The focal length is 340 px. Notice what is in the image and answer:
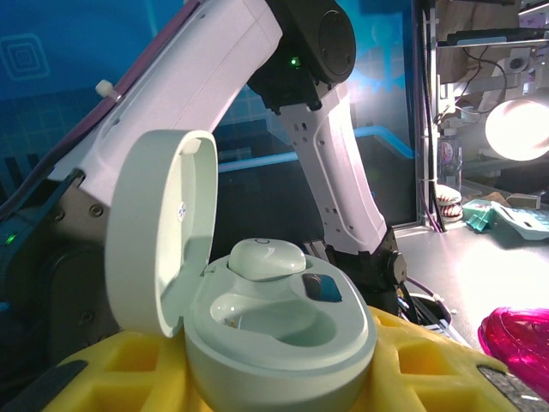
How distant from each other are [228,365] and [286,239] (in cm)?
71.8

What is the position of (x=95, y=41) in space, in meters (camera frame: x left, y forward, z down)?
(0.336, 0.621, -0.308)

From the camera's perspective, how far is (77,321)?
158 mm

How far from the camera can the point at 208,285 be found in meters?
0.079

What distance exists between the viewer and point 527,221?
660 millimetres

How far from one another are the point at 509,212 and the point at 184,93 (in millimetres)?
742

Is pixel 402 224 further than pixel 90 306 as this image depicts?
Yes

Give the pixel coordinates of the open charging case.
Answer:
(283, 336)

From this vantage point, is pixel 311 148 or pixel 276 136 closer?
pixel 311 148

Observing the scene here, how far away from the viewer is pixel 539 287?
0.499 meters

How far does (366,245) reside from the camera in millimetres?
391

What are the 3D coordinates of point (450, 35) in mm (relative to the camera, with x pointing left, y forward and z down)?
(-333, 624, -321)

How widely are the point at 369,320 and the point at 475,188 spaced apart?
105.6cm

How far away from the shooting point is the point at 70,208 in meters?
0.161

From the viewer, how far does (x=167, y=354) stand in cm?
6.4

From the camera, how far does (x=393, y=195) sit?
77.3 cm
